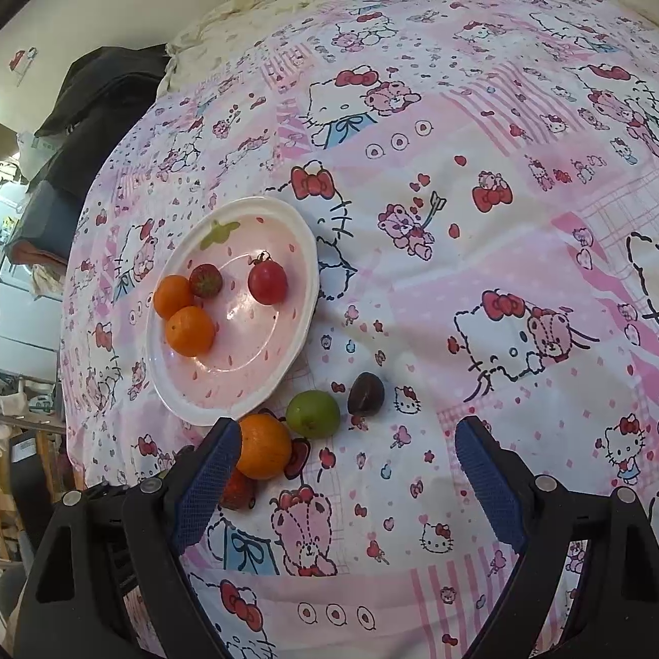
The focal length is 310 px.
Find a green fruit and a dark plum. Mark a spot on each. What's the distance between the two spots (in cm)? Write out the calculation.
Green fruit: at (313, 413), depth ≈ 17.9 cm
Dark plum: at (366, 394), depth ≈ 17.5 cm
Gap in the image plane ≈ 3.3 cm
Depth gap = 17.9 - 17.5 = 0.4 cm
Straight-line distance = sqrt(gap in the image plane^2 + depth gap^2) = sqrt(3.3^2 + 0.4^2) = 3.3 cm
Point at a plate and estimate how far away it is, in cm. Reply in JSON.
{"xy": [305, 244], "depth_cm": 21.8}
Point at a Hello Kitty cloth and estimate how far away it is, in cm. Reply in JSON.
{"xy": [513, 254], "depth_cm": 16.1}
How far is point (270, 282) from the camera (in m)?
0.224
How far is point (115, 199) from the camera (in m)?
0.385
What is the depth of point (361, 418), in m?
0.186
